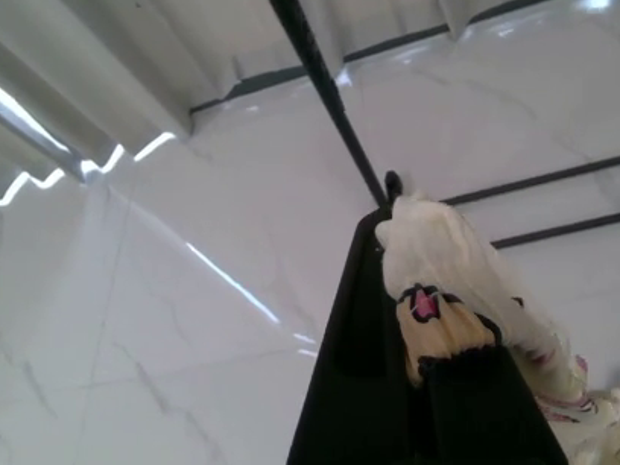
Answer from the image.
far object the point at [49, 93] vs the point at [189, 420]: point at [49, 93]
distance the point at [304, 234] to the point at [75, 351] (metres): 0.72
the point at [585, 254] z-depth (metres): 0.99
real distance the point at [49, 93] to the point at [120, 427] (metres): 1.01
